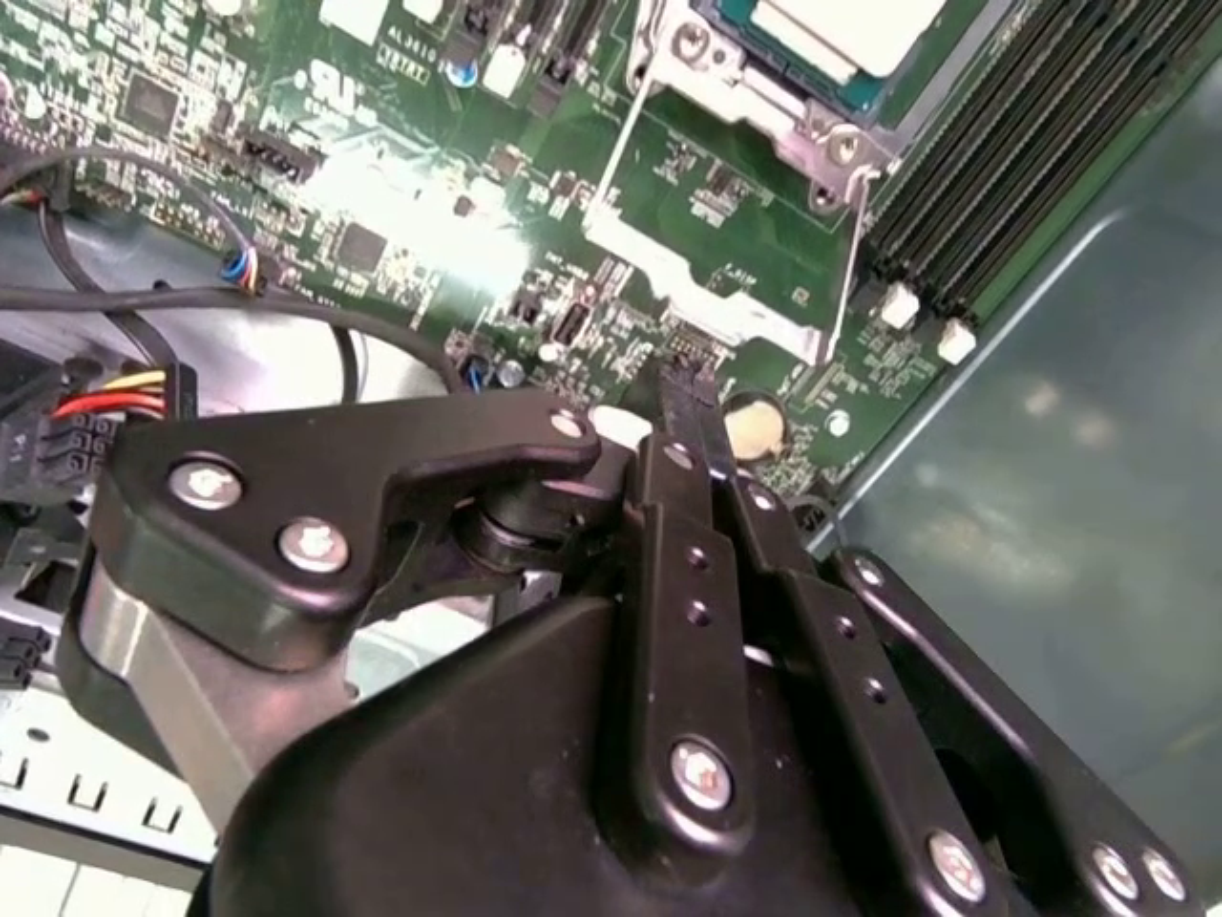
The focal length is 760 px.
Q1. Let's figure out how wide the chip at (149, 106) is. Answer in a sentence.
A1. I'd put it at 12 millimeters.

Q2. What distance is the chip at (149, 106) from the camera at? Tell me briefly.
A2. Roughly 185 millimeters.

